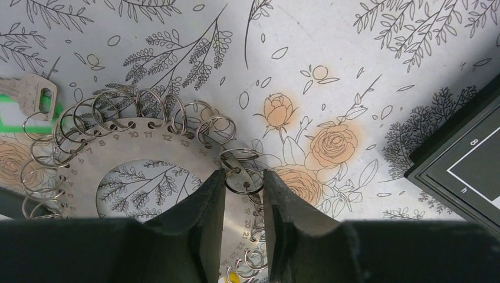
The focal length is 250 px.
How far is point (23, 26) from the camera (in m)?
0.127
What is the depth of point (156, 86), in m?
0.138
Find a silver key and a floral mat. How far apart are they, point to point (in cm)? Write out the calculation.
Silver key: pixel (32, 91), depth ≈ 14.0 cm
Floral mat: pixel (354, 59), depth ≈ 12.8 cm
Gap in the image plane ≈ 17.5 cm
Depth gap = 14.0 - 12.8 = 1.2 cm
Distance = √(gap in the image plane² + depth gap²) = √(17.5² + 1.2²) = 17.5 cm
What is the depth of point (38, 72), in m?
0.137
